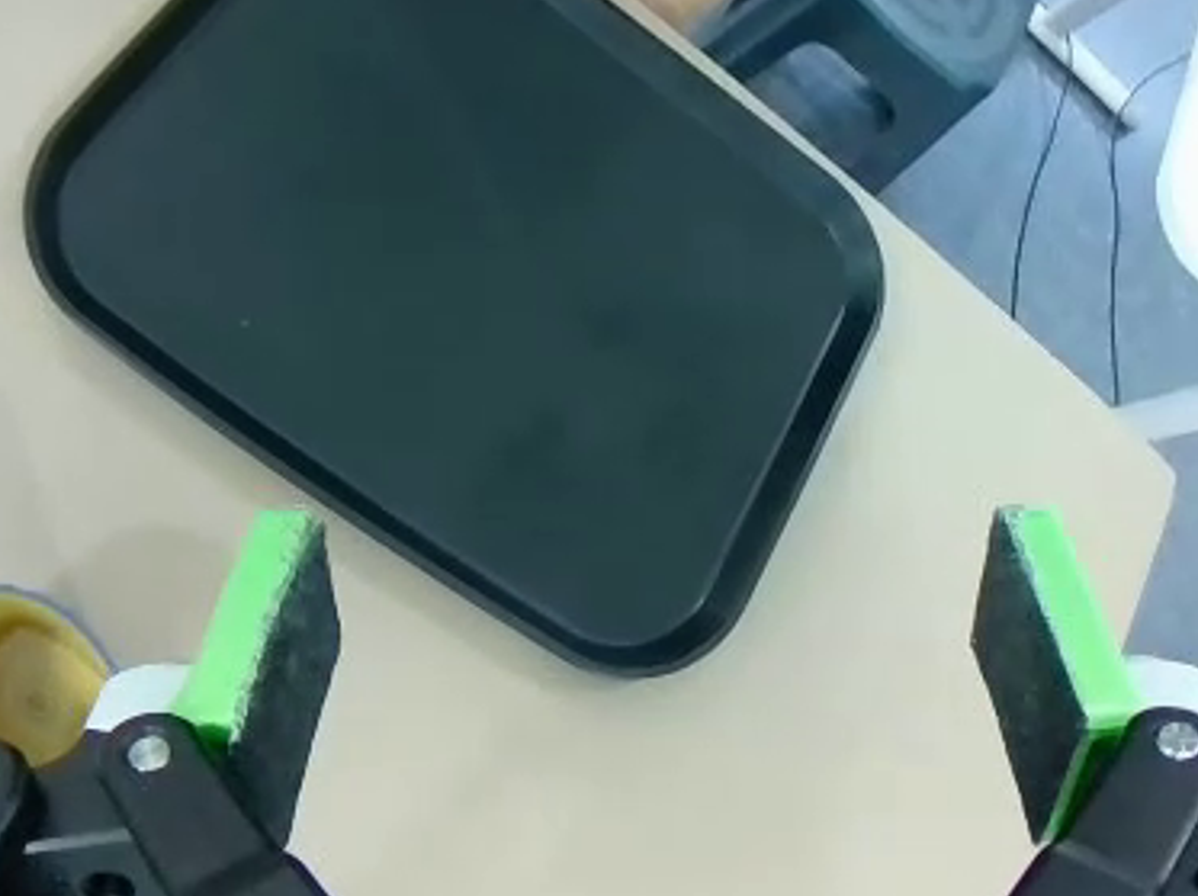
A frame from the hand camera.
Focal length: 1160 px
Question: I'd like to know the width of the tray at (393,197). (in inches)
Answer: 14 in.

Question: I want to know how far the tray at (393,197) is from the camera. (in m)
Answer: 0.48 m.

